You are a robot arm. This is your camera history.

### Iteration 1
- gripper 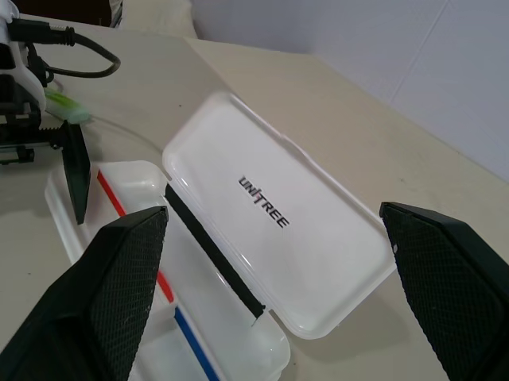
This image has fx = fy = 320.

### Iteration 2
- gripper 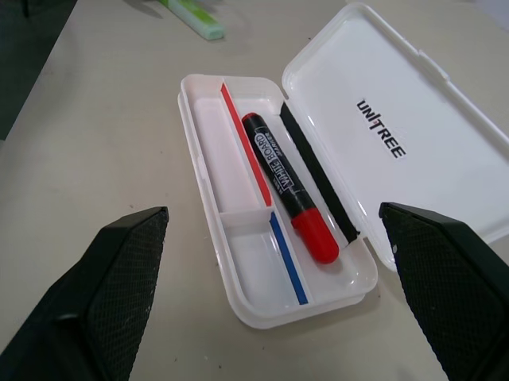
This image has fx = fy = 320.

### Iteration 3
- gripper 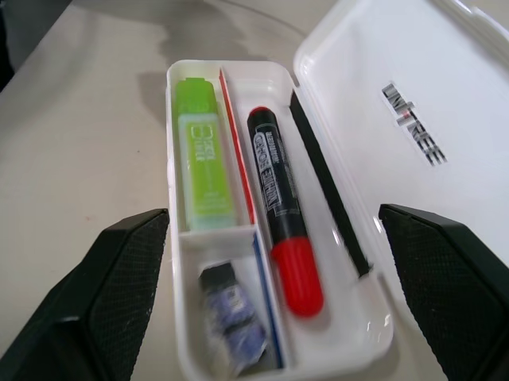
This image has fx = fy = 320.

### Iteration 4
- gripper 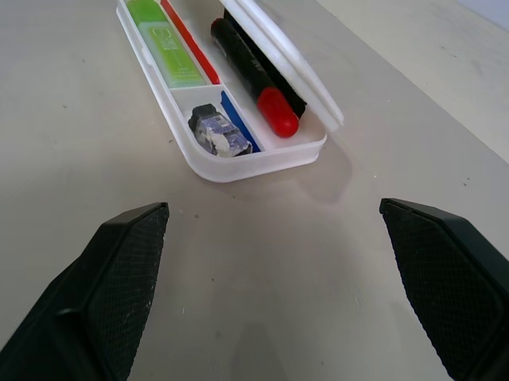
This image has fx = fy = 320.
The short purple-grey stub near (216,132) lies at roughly 172 millimetres from the camera.
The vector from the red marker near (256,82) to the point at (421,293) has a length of 169 millimetres.
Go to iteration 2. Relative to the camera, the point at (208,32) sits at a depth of 319 millimetres.
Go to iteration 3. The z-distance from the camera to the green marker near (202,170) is 163 millimetres.
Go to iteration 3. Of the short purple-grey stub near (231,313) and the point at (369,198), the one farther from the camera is the point at (369,198).
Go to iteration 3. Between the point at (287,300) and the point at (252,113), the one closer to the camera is the point at (287,300).
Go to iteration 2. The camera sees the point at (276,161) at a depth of 220 millimetres.
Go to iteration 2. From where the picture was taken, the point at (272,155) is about 223 millimetres away.
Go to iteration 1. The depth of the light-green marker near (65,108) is 313 millimetres.
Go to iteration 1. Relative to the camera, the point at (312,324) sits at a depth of 195 millimetres.
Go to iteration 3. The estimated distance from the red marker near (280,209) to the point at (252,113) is 74 millimetres.
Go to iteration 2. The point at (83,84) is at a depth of 244 millimetres.
